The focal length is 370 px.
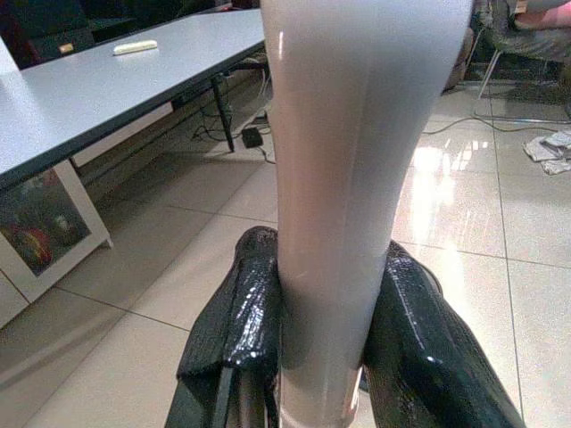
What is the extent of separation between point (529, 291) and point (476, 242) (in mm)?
206

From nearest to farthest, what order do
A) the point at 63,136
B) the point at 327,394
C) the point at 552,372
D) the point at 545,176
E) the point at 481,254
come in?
1. the point at 327,394
2. the point at 63,136
3. the point at 552,372
4. the point at 481,254
5. the point at 545,176

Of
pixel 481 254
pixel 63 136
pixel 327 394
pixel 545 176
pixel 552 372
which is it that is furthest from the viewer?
pixel 545 176

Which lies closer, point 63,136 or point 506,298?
point 63,136

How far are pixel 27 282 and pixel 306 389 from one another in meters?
1.292

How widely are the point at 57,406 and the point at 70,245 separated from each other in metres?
0.514

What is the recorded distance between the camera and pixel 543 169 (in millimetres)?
1383

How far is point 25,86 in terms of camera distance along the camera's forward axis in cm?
82.4

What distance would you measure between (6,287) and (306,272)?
128.6cm

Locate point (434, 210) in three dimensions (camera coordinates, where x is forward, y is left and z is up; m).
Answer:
(1.276, -0.508, 0.014)

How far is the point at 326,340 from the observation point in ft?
0.241

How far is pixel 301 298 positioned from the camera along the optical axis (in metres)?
0.068

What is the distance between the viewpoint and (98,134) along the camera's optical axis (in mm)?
551

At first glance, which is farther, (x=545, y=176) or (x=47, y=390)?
(x=545, y=176)

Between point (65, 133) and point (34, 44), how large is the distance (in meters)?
0.756

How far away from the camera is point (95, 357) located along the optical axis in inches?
38.21

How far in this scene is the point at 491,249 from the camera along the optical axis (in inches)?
43.29

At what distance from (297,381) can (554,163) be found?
1.675 metres

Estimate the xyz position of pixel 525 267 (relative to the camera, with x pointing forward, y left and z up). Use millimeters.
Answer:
(1029, -672, -151)

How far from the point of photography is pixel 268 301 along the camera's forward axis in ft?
0.215

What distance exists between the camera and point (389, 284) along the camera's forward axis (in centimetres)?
7.4

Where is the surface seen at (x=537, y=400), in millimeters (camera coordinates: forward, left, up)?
(771, -526, -395)

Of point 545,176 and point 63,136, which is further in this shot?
point 545,176
